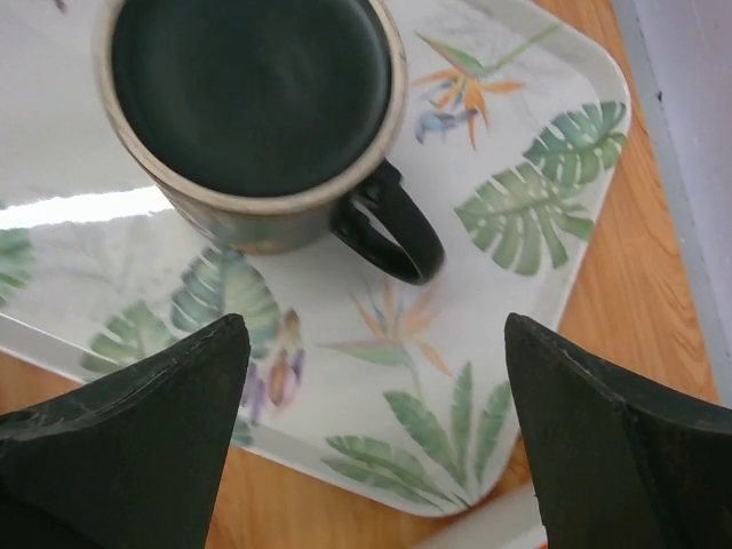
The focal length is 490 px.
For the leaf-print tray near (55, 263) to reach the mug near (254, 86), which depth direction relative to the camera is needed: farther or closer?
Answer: closer
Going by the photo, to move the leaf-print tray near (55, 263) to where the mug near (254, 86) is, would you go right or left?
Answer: right
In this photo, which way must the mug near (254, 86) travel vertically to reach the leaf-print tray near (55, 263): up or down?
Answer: down
